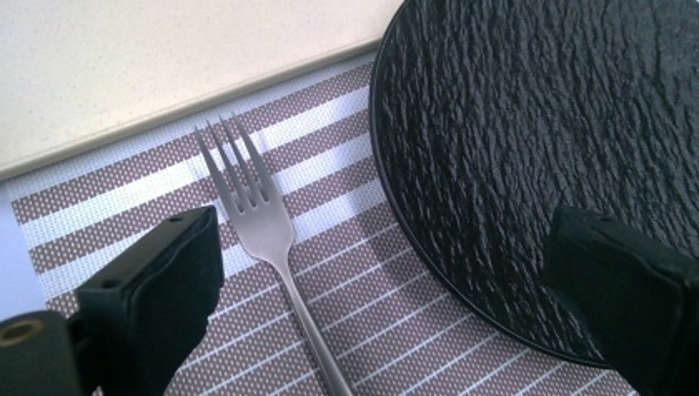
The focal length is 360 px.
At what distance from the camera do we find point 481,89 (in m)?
0.180

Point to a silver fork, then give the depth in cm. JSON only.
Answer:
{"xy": [262, 217], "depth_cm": 15.9}

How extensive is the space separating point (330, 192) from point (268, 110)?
0.163ft

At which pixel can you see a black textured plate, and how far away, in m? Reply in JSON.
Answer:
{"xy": [563, 140], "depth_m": 0.181}

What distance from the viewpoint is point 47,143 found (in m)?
0.154

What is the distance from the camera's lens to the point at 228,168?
0.162 metres

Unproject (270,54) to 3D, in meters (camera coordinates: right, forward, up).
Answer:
(-0.039, 0.179, 0.072)

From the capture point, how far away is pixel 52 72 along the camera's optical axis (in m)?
0.161

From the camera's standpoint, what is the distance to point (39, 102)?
0.158 m

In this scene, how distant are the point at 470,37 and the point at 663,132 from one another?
11.4 cm

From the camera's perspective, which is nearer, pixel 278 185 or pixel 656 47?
pixel 278 185

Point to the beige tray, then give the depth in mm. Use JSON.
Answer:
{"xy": [163, 57], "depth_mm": 171}

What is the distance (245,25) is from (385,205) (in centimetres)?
11.4

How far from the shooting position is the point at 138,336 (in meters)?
0.061

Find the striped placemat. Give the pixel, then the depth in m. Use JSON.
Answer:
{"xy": [347, 273], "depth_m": 0.160}

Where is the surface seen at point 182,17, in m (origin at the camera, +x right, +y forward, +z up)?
(-0.083, 0.177, 0.089)

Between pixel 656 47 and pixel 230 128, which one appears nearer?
pixel 230 128

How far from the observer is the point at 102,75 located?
16.4 centimetres

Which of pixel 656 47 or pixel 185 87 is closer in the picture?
pixel 185 87

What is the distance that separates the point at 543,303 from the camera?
15.1 cm

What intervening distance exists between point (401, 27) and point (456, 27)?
0.107ft
